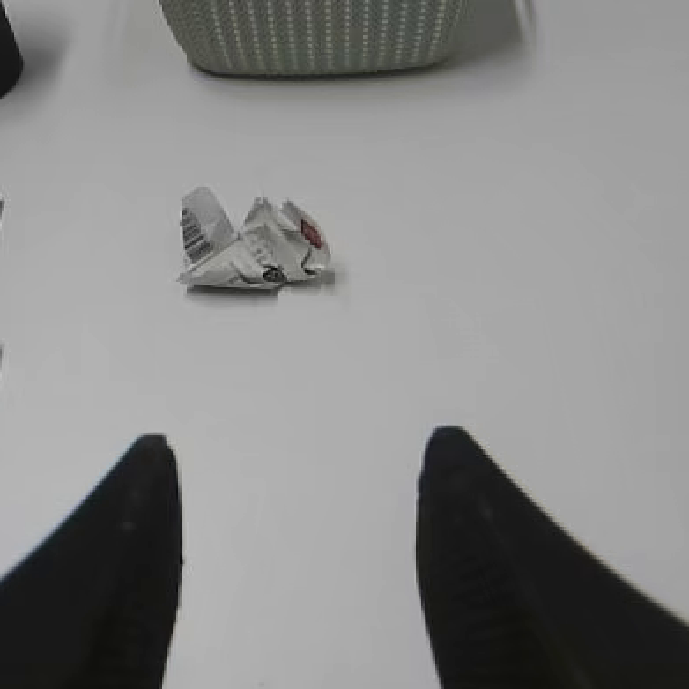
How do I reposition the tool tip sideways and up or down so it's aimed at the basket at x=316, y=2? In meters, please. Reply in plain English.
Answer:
0.015 m to the right and 0.036 m up in the tool frame.
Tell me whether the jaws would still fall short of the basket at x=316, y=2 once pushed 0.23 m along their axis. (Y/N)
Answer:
Y
